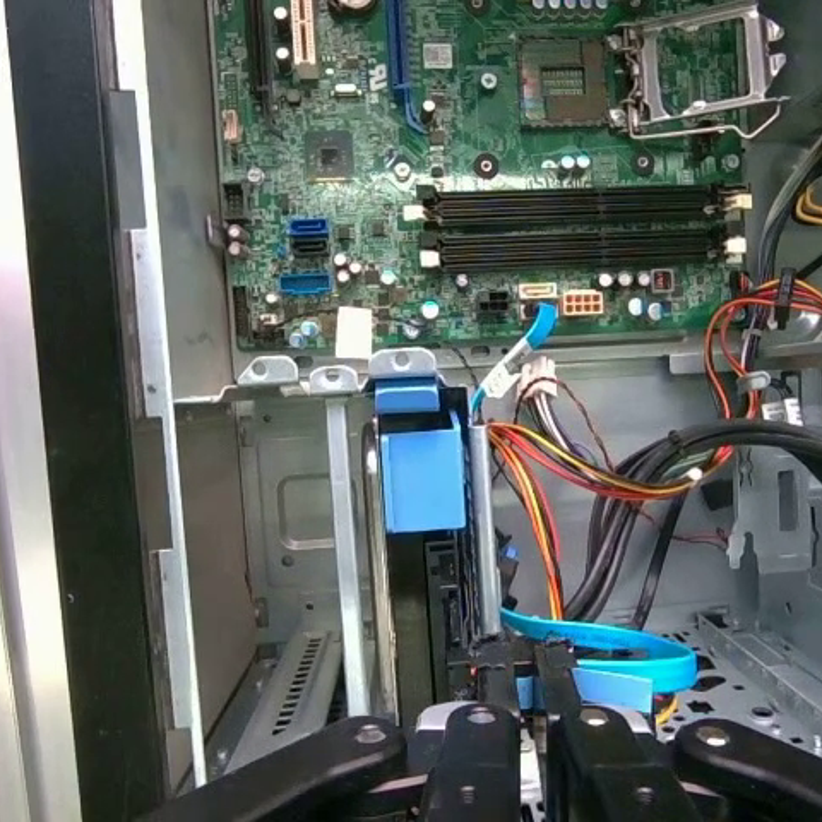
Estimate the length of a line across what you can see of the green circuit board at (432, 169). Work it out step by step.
Actual span: about 24.8 cm
Endpoints: (222, 176), (741, 161)
Span in the image = sqrt((741 - 222)^2 + (176 - 161)^2) = 519 px
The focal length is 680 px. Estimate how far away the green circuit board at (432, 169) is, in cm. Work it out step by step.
Depth = focal length * actual span / span in the image = 680 * 24.8 / 519 = 32.5 cm
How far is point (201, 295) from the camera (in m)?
0.278
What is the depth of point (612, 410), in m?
0.344
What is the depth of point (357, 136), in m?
0.315
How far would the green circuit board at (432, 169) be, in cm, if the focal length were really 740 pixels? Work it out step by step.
Depth = focal length * actual span / span in the image = 740 * 24.8 / 519 = 35.4 cm
